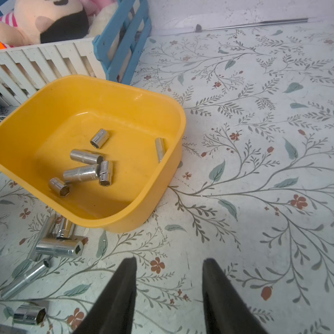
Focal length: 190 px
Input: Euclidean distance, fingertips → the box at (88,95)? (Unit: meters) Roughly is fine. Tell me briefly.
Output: The gap from the gripper tips to the box at (88,95) is around 0.29m.
